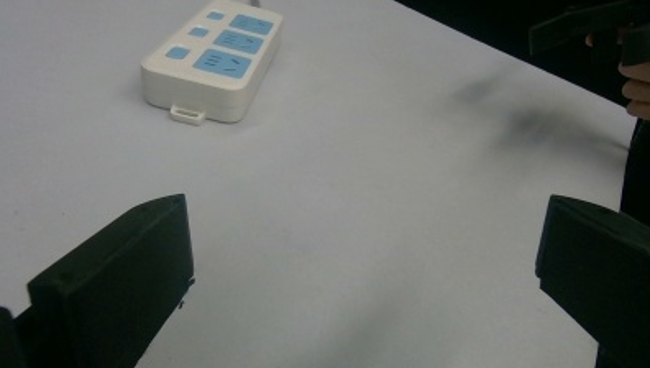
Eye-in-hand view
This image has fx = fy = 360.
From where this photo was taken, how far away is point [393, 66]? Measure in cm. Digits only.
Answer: 40.0
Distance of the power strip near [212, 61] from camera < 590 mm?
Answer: Yes.
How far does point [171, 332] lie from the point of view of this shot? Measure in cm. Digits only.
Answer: 14.9
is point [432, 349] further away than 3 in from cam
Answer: Yes.
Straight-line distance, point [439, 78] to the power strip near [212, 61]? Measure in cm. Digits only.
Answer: 25.9
